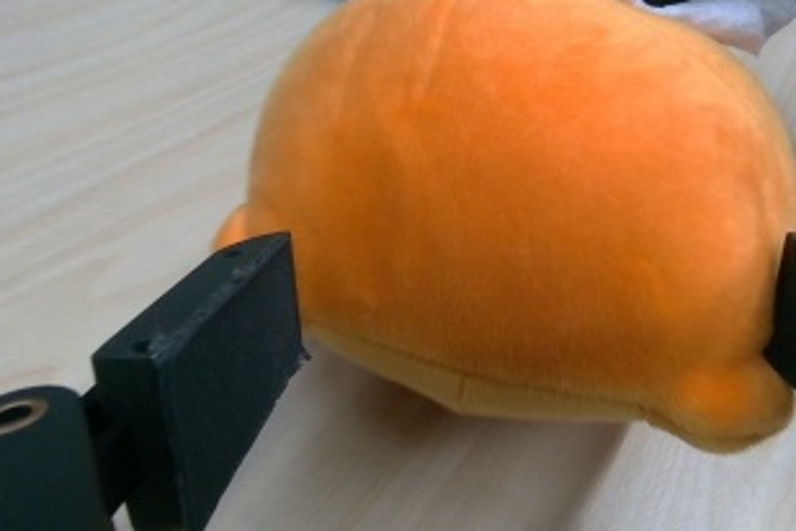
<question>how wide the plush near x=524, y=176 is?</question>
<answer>about 3.6 inches</answer>
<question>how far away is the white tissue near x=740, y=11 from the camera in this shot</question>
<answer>about 5.4 inches</answer>
